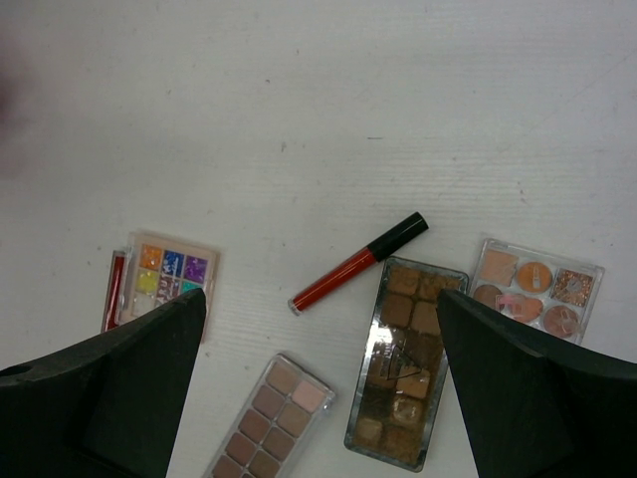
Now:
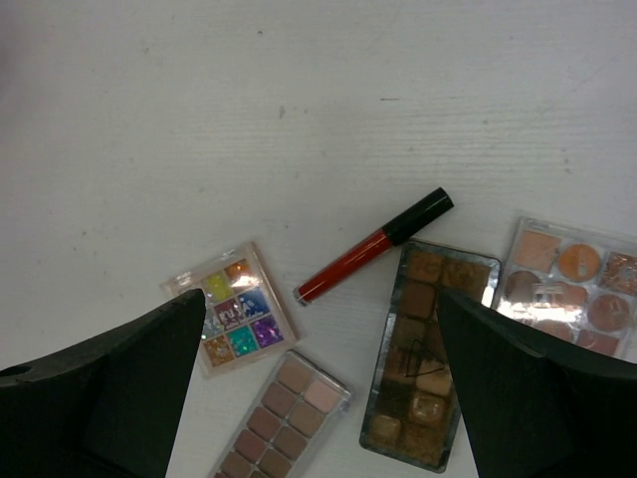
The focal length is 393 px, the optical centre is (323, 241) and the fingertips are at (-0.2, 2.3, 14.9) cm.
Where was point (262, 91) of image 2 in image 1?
[267, 128]
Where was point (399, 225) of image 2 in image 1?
[382, 244]
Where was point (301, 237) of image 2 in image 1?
[296, 254]
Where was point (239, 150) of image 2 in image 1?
[245, 178]
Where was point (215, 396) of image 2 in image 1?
[209, 401]
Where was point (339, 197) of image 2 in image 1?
[330, 219]
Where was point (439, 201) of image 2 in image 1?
[416, 223]
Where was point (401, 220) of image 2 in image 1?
[384, 239]
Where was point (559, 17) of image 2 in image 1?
[511, 78]
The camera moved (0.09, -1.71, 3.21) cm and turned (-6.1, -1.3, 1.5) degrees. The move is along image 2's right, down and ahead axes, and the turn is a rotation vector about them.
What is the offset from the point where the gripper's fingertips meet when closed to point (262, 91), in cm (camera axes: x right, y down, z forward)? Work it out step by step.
In image 1: (267, 128)
Lens distortion: small
Corrected for the turn = (267, 128) rotated by (6.1, 1.3, -1.5) degrees = (271, 83)
Disparity in x = 271 - 262 = 9 px, too small to triangulate
Depth ≈ 23.3 cm
Right of the camera = (x - centre x) * depth / focal length = (262 - 323) * 23.3 / 393 = -3.6 cm
Down from the camera = (y - centre y) * depth / focal length = (91 - 241) * 23.3 / 393 = -8.9 cm
From the fingertips = (right, down, depth) - fingertips = (-3.6, -8.9, 23.3) - (-0.2, 2.3, 14.9) = (-3.4, -11.2, 8.4) cm
Would closing now pinch that exact spot? no
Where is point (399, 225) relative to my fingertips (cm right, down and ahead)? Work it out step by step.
In image 1: (382, 244)
Lens distortion: small
Corrected for the turn = (382, 244) rotated by (6.1, 1.3, -1.5) degrees = (391, 200)
Disparity in y = 200 - 225 = -25 px
Pixels from centre = 200 - 241 = -41 px
Depth = (focal length * move down - pixels from centre * move ahead) / disparity = (393 * (-1.71) - (-41) * 3.21) / (-25) = (-672.03 - (-131.61)) / (-25) = -540.42 / (-25) = 21.6 cm
Right of the camera = (x - centre x) * depth / focal length = (399 - 323) * 21.6 / 393 = 4.2 cm
Down from the camera = (y - centre y) * depth / focal length = (225 - 241) * 21.6 / 393 = -0.9 cm
From the fingertips = (right, down, depth) - fingertips = (4.2, -0.9, 21.6) - (-0.2, 2.3, 14.9) = (4.4, -3.2, 6.7) cm
Would closing now pinch that exact spot? no
